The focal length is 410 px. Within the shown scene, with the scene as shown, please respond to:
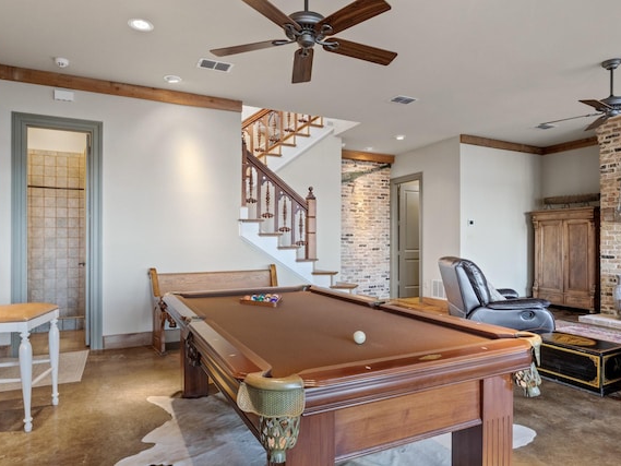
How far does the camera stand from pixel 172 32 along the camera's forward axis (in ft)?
11.2

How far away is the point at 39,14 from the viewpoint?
3176 millimetres

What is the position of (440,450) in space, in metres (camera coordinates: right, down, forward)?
(0.71, 1.18, 2.23)

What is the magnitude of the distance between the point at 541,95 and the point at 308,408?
5.13 meters

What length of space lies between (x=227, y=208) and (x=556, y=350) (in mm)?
3676

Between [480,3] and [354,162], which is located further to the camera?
[354,162]

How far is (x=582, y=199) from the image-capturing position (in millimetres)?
7000

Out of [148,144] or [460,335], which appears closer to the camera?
[460,335]

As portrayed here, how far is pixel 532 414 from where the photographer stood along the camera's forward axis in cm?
271

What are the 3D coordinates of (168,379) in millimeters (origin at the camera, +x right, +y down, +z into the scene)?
(-1173, 1211, 3456)

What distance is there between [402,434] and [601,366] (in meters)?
2.44

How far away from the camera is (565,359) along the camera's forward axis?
3249 millimetres

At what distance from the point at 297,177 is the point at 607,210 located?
15.2 ft

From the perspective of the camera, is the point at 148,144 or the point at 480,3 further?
the point at 148,144

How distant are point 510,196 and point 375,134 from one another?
2764 millimetres

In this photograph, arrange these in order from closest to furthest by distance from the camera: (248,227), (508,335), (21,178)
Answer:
(508,335) → (21,178) → (248,227)

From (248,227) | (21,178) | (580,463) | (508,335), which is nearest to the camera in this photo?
(508,335)

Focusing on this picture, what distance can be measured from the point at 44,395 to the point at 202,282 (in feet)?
6.17

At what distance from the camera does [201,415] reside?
8.90 feet

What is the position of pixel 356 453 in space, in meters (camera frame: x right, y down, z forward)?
(0.15, 0.71, 1.33)

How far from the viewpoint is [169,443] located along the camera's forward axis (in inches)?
92.2

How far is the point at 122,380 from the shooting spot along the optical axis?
135 inches

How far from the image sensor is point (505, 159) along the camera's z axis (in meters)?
7.33
